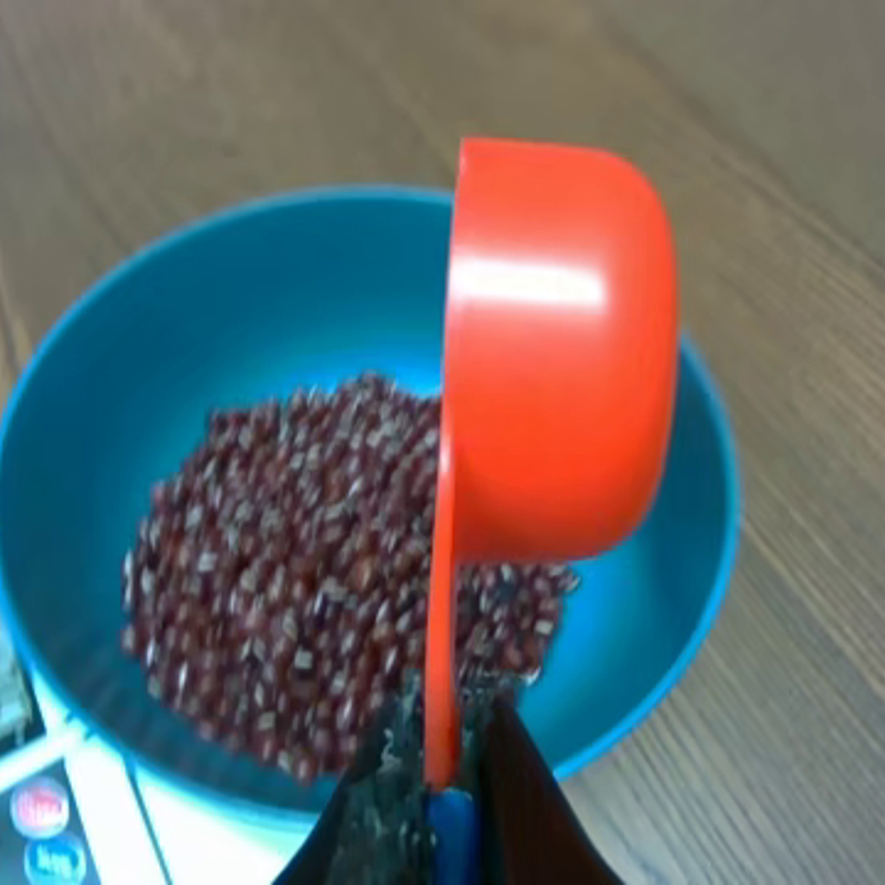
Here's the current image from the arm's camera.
Query: the move, not forward, that aims the claw at the white scale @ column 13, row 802? Give it in centimeters.
Result: Left by 12.0cm, then down by 10.2cm
Query: how to center the jaws on the orange scoop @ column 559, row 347? left or right, up or down, how much
Give it in centimeters.
Result: Right by 1.1cm, then up by 4.1cm
Query: In this picture, the bowl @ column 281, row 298 is left of the gripper or right?
Result: Left
Query: How far is it, along the gripper's heading, from the fingertips to the orange scoop? Give it in centimeters.
Result: 2.0cm
Query: Still short of the bowl after the jaws advance 30cm straight ahead? Answer yes or no.
Result: No
Query: fingertips to the white scale, forward component along the gripper's pointing direction only? Give it in centimeters.
Result: 7.7cm
